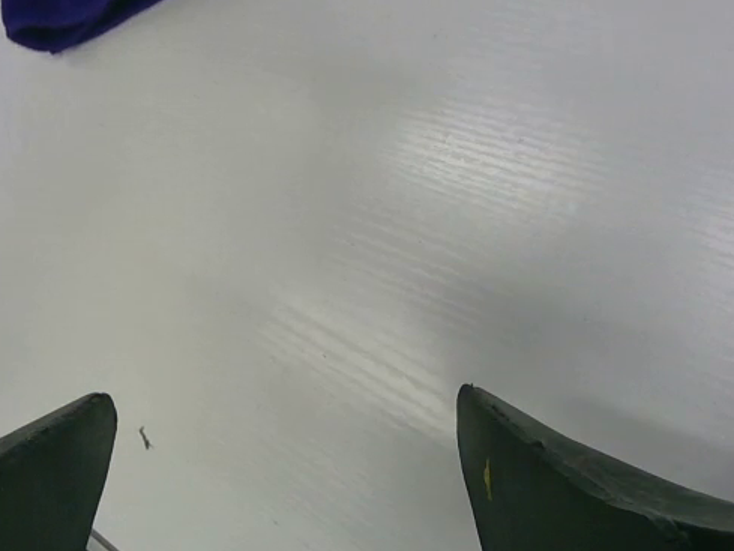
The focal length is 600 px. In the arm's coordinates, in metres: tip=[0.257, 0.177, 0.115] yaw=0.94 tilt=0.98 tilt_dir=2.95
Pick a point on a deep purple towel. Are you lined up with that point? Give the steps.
Deep purple towel: pixel (59, 6)
Where the gripper would land if lowered vertically: (416, 372)
Offset right in the picture ~ -0.177 m
Offset up in the picture ~ 0.176 m
Picture right, in the arm's axes = (cos(yaw), sin(yaw)) = (cos(0.94), sin(0.94)) = (0.590, 0.808)
Picture up, in the arm's axes = (-sin(yaw), cos(yaw)) = (-0.808, 0.590)
Move = offset right * picture right + offset up * picture up = -0.177 * (0.590, 0.808) + 0.176 * (-0.808, 0.590) = (-0.247, -0.039) m
Goal = tip + move = (0.257, 0.177) + (-0.247, -0.039) = (0.010, 0.138) m
Distance to move = sqrt((-0.247)**2 + (-0.039)**2) = 0.250 m
Lined up (within 0.02 m)? 0.250 >= 0.02, so no
